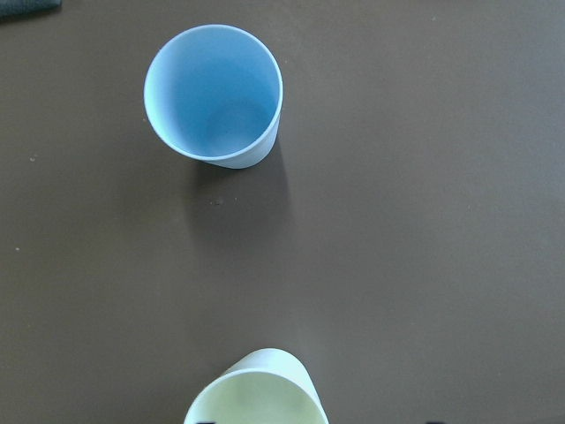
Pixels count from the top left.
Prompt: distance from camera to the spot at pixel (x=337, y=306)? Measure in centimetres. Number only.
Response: 29

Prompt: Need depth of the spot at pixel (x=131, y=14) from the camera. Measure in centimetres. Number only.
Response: 32

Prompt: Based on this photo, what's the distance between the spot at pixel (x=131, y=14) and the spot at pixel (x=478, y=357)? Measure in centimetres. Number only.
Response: 36

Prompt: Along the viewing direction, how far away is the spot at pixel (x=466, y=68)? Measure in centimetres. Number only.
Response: 30

